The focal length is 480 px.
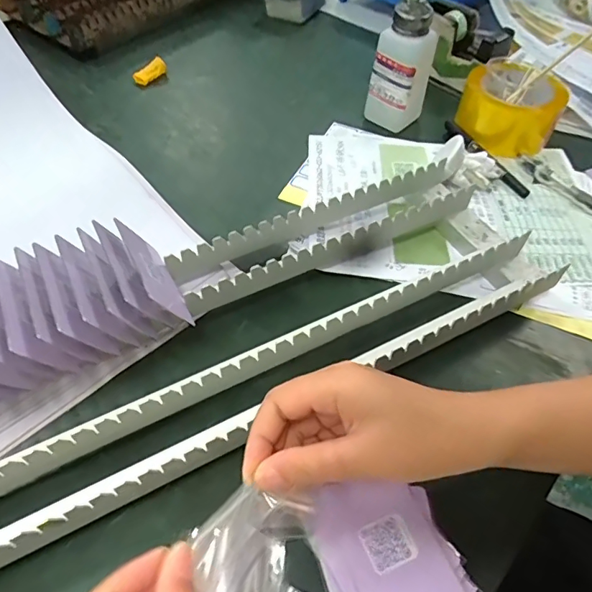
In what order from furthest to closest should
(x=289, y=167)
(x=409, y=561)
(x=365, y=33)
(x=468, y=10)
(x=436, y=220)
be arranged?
(x=365, y=33) → (x=468, y=10) → (x=289, y=167) → (x=436, y=220) → (x=409, y=561)

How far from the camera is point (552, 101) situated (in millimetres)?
522

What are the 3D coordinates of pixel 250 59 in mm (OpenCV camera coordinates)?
(-62, -322, 655)

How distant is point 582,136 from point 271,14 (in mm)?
473

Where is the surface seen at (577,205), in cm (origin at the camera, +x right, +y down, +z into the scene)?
(28.9, -9.3, 49.3)

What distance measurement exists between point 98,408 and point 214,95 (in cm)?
41.3

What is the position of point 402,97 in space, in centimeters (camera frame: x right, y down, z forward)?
(11.7, -21.8, 52.9)

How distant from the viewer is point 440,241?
1.535 ft

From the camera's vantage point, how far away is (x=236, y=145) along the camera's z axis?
537 mm

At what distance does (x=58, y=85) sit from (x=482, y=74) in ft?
1.656

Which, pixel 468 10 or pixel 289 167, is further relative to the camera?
pixel 468 10

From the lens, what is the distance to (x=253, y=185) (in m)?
0.499

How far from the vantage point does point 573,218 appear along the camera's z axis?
1.584ft

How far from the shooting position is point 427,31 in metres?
0.484

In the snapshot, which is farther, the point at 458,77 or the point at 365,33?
the point at 365,33

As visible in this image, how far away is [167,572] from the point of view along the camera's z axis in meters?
0.211

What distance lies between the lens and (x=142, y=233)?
0.445 m

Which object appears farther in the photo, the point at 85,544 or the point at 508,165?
the point at 508,165

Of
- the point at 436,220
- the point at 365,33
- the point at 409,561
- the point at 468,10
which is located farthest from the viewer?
the point at 365,33

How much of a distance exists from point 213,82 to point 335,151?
0.203 m

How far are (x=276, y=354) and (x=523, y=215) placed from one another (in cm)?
30.9

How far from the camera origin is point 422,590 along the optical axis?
0.270 meters

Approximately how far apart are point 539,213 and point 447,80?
0.774ft
